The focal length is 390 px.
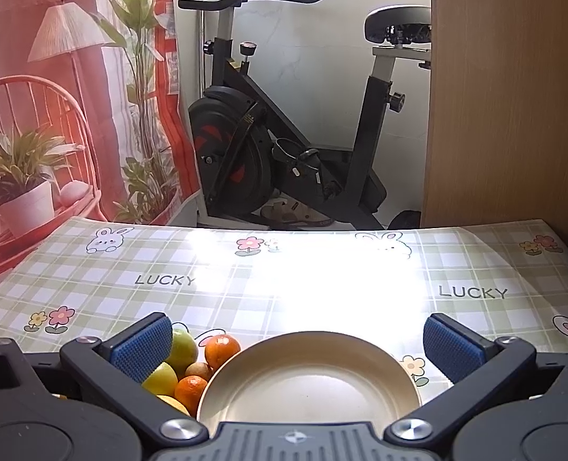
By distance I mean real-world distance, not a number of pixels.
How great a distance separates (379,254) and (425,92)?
2.948 ft

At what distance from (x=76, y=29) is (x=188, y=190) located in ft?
2.329

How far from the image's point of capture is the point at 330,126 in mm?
1444

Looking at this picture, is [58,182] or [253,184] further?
[253,184]

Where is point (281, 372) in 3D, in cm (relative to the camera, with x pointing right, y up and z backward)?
(-0.3, -14.1, -37.5)

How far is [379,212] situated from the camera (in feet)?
4.443

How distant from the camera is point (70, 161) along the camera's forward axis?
31.09 inches

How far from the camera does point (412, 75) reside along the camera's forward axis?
3.950ft

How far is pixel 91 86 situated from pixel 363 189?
80.0 cm

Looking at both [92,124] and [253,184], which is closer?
[92,124]

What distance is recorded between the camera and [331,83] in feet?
4.445

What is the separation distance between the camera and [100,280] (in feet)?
1.752

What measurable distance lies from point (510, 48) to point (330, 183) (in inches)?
29.07

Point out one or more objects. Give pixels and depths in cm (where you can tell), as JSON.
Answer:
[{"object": "black exercise bike", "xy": [288, 136]}, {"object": "shallow cream-coloured round plate", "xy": [309, 378], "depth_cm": 36.7}]

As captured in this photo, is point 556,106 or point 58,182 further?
point 58,182

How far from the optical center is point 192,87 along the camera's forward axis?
144.7 cm

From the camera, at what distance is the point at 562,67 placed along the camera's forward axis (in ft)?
1.427

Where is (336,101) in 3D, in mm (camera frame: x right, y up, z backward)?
(191, 470, -1378)
